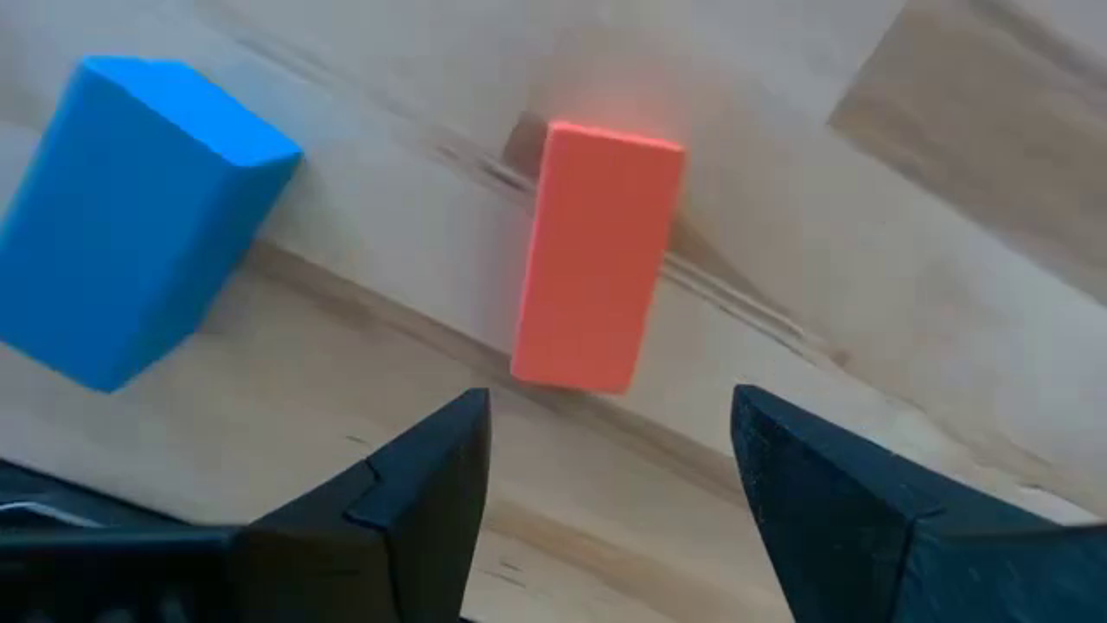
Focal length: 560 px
In this wrist photo, which way must the blue block at pixel 159,172 be shifted sideways to sit at the horizontal centre? Answer: Right
Compared with 7 centimeters, is the red-orange block at pixel 609,179 narrower? (Y/N) Answer: Y
Given the red-orange block at pixel 609,179, is the blue block at pixel 159,172 left or right of it in the image? Answer: Left
